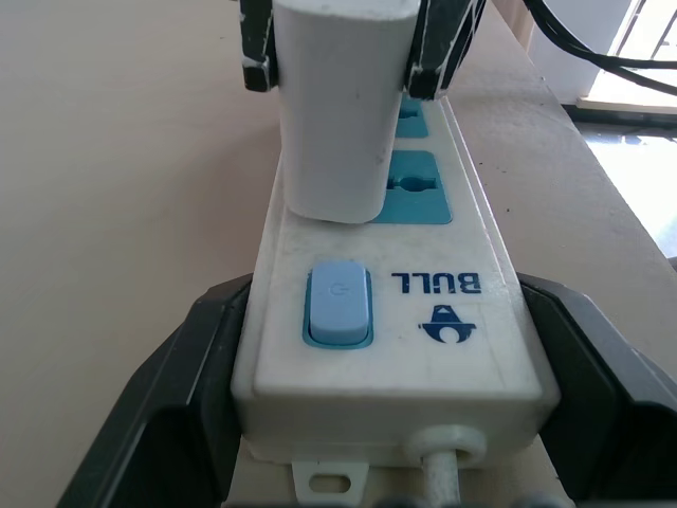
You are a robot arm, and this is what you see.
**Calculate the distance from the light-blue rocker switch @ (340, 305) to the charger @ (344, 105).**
Roughly 3.8 cm

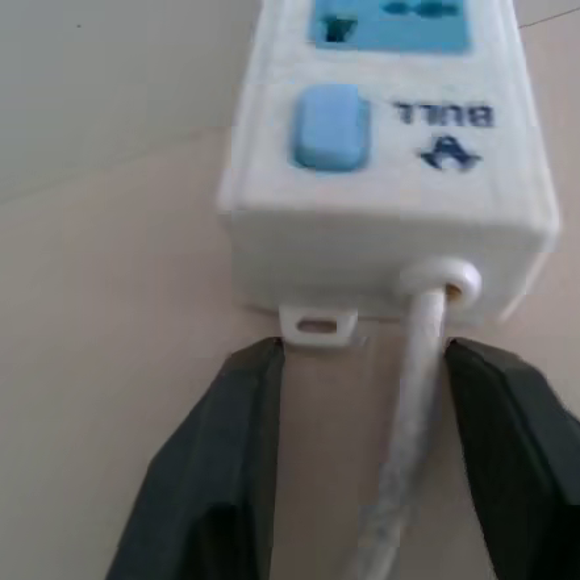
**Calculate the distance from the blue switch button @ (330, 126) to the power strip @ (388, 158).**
Roughly 1.1 cm

